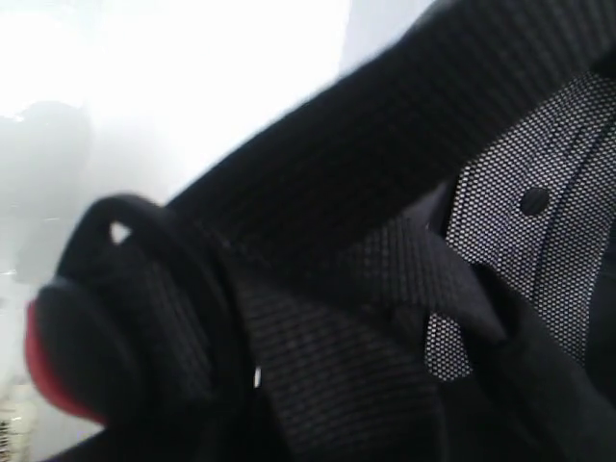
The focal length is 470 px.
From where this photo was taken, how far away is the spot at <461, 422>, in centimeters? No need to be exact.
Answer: 7
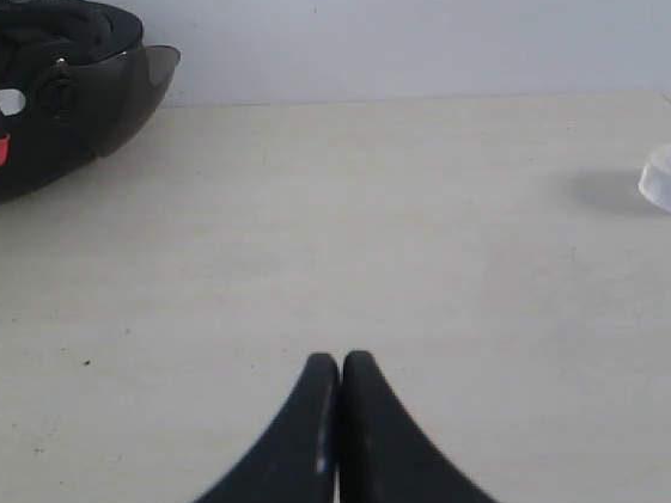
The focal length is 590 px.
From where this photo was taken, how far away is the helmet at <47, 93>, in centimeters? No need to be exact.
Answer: 43
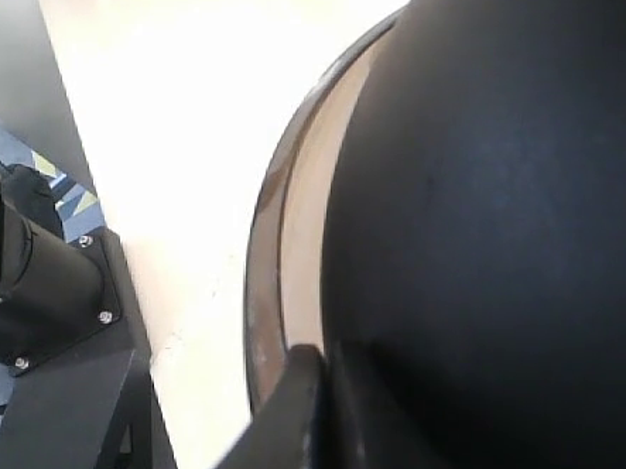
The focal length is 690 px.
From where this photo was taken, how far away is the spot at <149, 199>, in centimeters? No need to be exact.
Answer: 56
